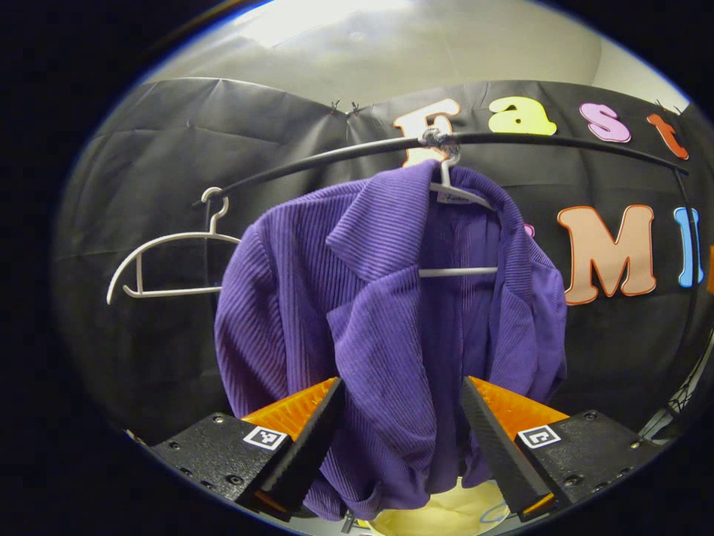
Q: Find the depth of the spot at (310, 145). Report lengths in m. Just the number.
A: 0.794
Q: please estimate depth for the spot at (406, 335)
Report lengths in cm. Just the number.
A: 14.1
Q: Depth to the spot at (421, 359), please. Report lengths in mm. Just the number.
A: 142
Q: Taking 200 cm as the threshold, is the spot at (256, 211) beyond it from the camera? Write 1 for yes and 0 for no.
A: 0
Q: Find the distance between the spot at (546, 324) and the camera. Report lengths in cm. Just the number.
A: 20.9
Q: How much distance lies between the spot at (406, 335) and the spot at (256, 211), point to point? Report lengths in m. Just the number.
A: 0.637
